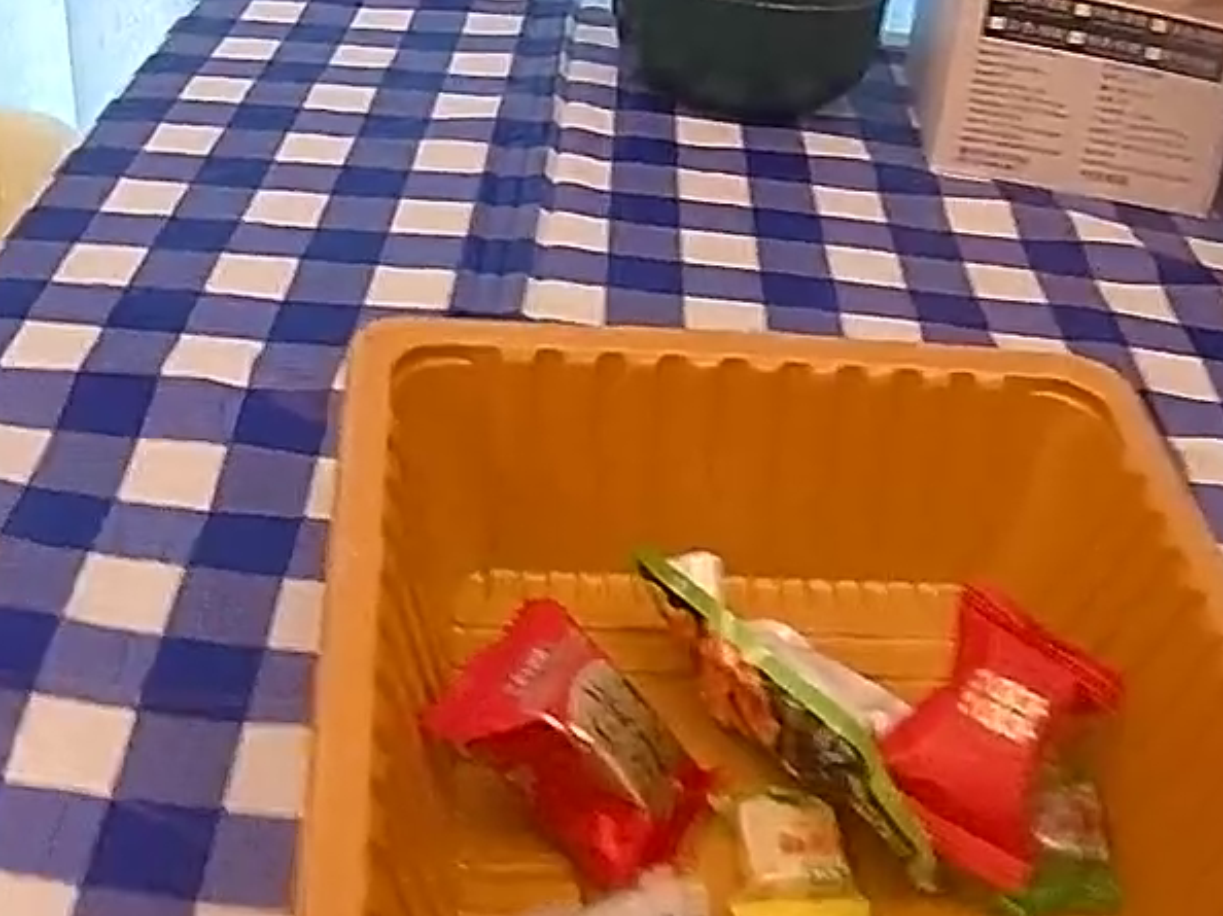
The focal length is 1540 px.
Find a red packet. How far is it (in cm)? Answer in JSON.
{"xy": [573, 740], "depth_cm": 32.9}
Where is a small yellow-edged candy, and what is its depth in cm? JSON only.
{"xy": [799, 867], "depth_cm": 33.8}
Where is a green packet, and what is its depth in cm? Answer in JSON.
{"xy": [789, 709], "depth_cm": 35.6}
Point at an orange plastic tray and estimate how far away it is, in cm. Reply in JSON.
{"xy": [1162, 686], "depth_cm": 35.1}
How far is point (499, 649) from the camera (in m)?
0.346
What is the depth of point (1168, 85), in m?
0.601
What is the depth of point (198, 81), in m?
0.659
